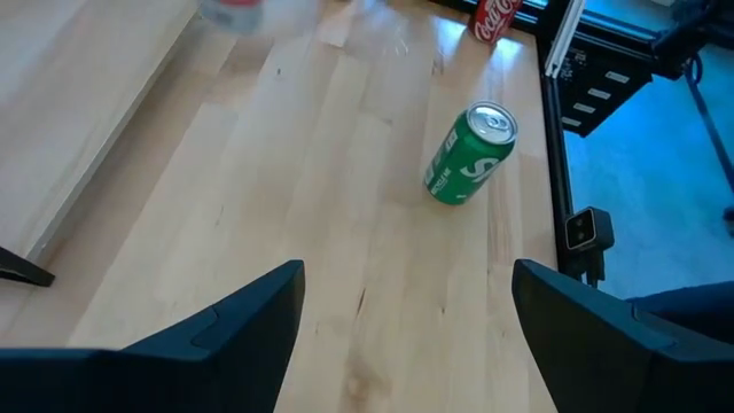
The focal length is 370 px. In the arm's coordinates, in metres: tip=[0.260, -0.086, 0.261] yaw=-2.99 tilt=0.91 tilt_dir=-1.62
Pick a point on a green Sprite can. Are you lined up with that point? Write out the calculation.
Green Sprite can: pixel (470, 170)
Where the gripper would land, going straight down: (310, 378)
Offset right in the image: about 0.141 m
Offset up in the image: about 0.193 m
Image right, in the arm's axes = (cos(yaw), sin(yaw)) = (cos(-2.99), sin(-2.99)) = (-0.989, -0.151)
Image up, in the arm's axes = (-sin(yaw), cos(yaw)) = (0.151, -0.989)
Move = offset right * image right + offset up * image up = 0.141 * (-0.989, -0.151) + 0.193 * (0.151, -0.989) = (-0.110, -0.212) m
Goal = tip + move = (0.260, -0.086) + (-0.110, -0.212) = (0.150, -0.298) m
Length of the move = sqrt((-0.110)^2 + (-0.212)^2) = 0.239 m
Lined up (within 0.02 m)? 0.239 >= 0.02, so no
